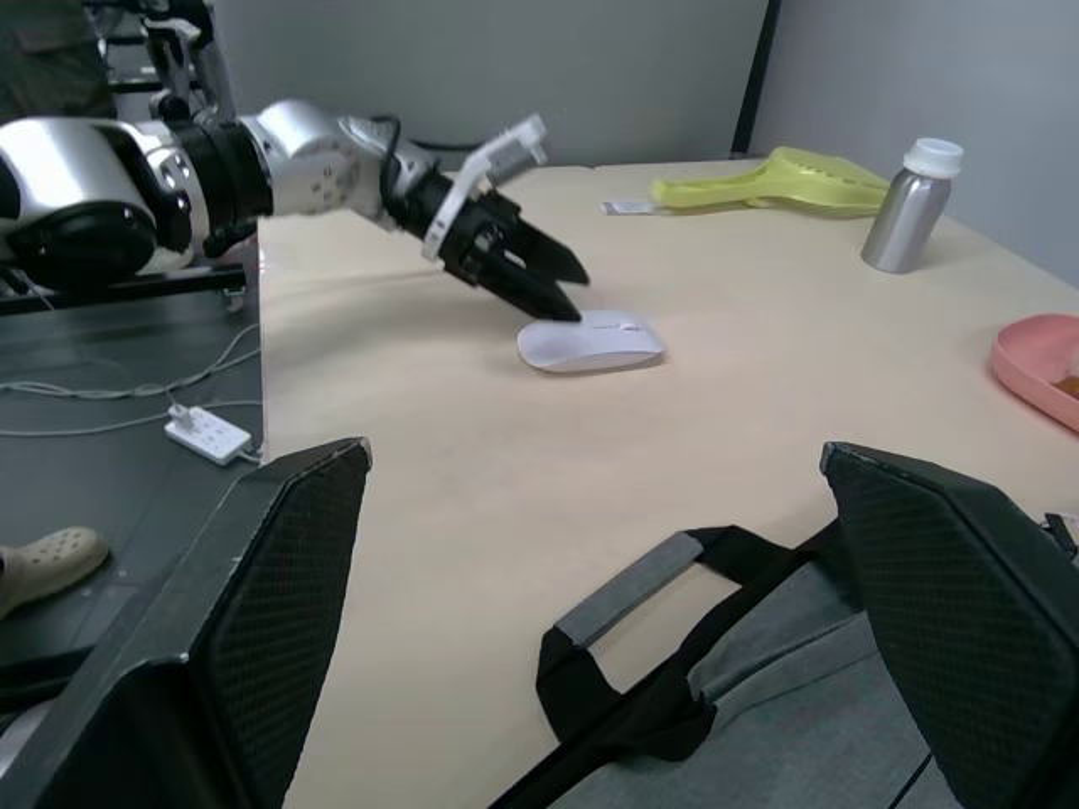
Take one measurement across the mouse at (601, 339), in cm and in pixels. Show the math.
Real size ≈ 10.3 cm
Endpoints: (518, 346), (654, 336)
Size in the image = sqrt((654 - 518)^2 + (346 - 336)^2) = 136 px
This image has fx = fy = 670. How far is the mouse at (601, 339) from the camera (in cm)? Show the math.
Distance from the camera = focal length * real size / size in the image = 670 * 10.3 / 136 = 50.7 cm
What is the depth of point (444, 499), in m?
0.356
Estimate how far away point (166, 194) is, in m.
0.356
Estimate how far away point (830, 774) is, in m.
0.232
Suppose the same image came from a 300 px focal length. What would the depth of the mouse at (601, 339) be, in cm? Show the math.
Distance from the camera = focal length * real size / size in the image = 300 * 10.3 / 136 = 22.7 cm
